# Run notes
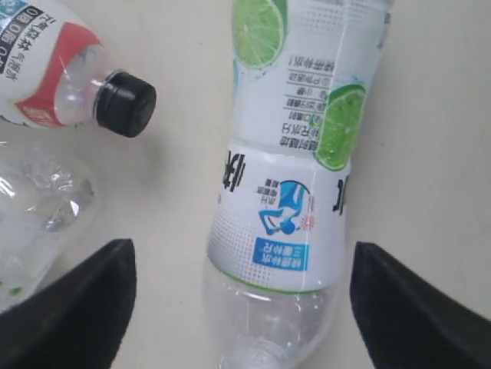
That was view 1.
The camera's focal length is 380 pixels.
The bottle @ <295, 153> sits 15.6 cm from the camera.
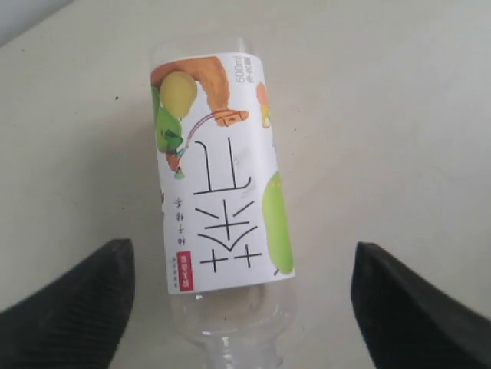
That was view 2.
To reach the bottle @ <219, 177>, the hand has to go left.
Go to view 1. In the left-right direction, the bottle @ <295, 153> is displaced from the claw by 2.0 cm right.
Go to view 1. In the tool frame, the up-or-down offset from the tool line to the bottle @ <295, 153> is 2.2 cm up.
